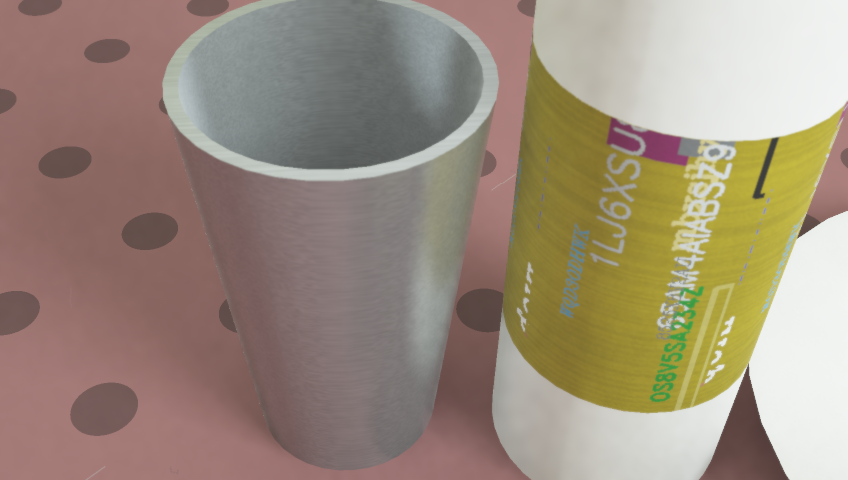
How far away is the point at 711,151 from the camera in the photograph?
0.547 ft

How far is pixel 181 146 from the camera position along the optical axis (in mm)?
188

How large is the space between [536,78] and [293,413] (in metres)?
0.102

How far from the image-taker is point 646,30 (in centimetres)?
15.6

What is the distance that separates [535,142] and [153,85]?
22.2 centimetres

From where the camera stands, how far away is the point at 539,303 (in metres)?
0.212

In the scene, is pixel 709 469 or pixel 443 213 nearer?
pixel 443 213

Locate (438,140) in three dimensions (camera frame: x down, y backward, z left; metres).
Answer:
(-0.023, -0.228, -0.003)

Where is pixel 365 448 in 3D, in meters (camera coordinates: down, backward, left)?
(0.052, -0.244, 0.014)

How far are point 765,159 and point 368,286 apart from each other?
0.256ft

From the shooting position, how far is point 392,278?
0.197 m

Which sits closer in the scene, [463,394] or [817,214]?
[463,394]

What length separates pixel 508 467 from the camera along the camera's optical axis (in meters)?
0.253

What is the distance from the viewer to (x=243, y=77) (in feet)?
0.720

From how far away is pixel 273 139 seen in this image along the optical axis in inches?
9.21

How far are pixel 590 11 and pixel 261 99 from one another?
91 millimetres

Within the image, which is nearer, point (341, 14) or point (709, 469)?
point (341, 14)
